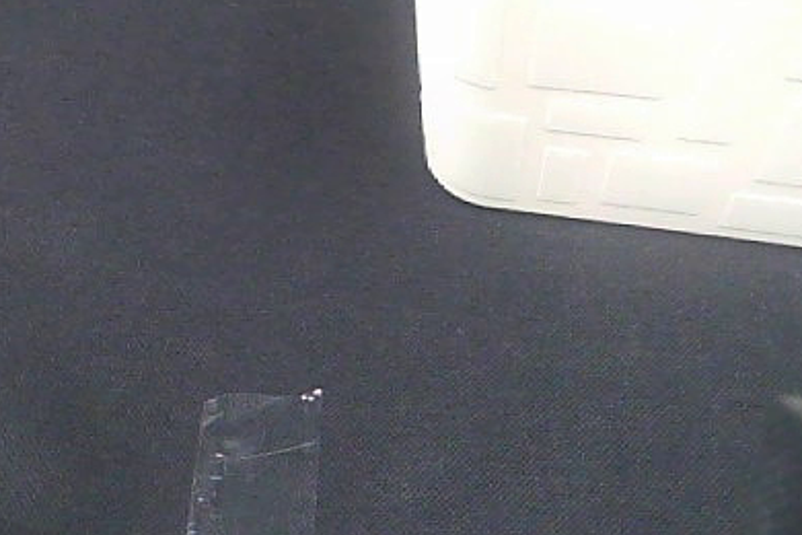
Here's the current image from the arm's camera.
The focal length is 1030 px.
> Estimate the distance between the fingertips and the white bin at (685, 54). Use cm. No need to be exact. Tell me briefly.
It measures 25 cm.
